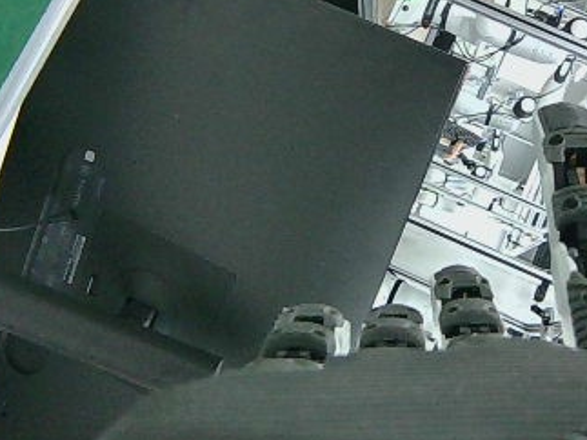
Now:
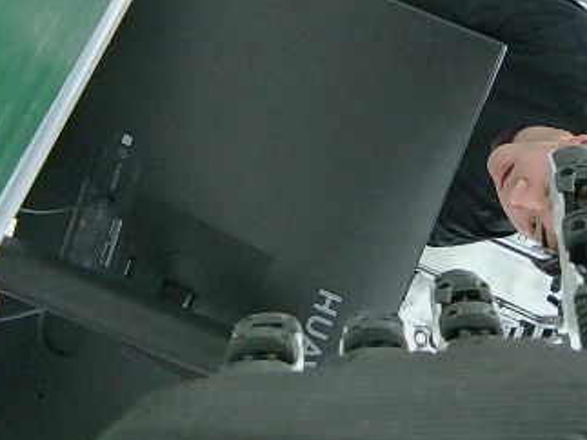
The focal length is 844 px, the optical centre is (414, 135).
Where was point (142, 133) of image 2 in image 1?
[104, 149]
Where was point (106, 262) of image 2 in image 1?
[69, 279]
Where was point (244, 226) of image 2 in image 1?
[207, 243]
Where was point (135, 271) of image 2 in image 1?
[97, 289]
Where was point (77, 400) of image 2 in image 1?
[40, 419]
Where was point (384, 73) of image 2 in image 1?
[346, 89]
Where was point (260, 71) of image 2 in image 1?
[223, 87]
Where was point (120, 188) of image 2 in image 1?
[83, 204]
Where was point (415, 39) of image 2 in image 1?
[377, 55]
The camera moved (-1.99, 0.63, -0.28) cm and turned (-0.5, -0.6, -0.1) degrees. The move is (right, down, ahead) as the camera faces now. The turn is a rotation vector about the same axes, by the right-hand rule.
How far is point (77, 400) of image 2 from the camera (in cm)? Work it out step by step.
Same point in image 1: (40, 419)
Lens distortion: small
Without the rotation = (40, 419) rotated by (0.5, 0.6, 0.1) degrees = (51, 409)
Shift in x = 51 - 77 = -26 px
Pixels from centre = 51 - 414 = -363 px
Depth = (focal length * move right - pixels from centre * move ahead) / shift = (844 * (-1.99) - (-363) * (-0.28)) / (-26) = (-1679.56 - 101.64) / (-26) = -1781.2 / (-26) = 68.5 cm
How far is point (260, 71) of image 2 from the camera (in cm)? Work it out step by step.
Same point in image 1: (223, 87)
Lens distortion: small
Without the rotation = (223, 87) rotated by (0.5, 0.6, 0.1) degrees = (232, 79)
Shift in x = 232 - 260 = -28 px
Pixels from centre = 232 - 414 = -182 px
Depth = (focal length * move right - pixels from centre * move ahead) / shift = (844 * (-1.99) - (-182) * (-0.28)) / (-28) = (-1679.56 - 50.96) / (-28) = -1730.52 / (-28) = 61.8 cm
